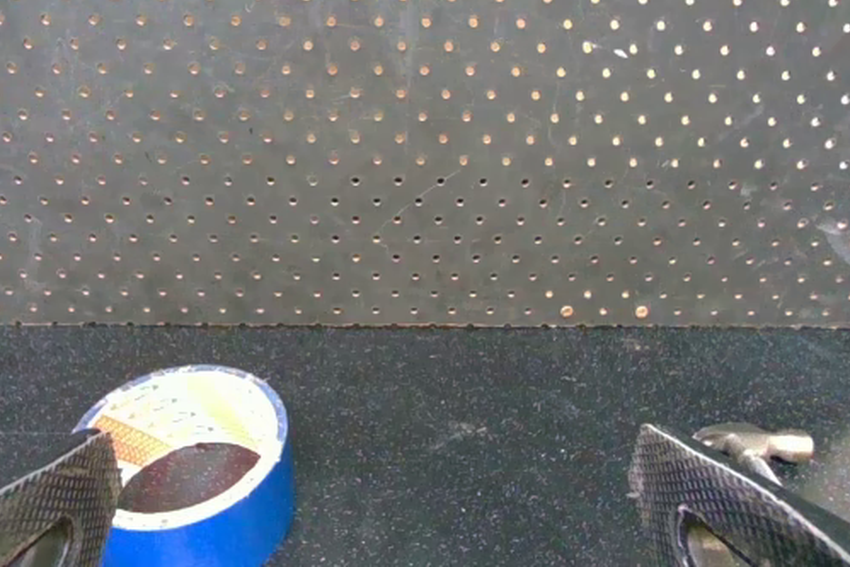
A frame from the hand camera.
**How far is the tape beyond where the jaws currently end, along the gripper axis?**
14 centimetres.

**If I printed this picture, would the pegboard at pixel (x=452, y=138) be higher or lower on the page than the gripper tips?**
Higher.

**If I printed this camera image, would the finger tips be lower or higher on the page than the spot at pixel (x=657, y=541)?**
Higher.

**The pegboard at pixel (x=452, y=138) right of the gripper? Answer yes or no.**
Yes.

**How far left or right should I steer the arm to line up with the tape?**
10 centimetres to the left.

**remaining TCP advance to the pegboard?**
25 centimetres.

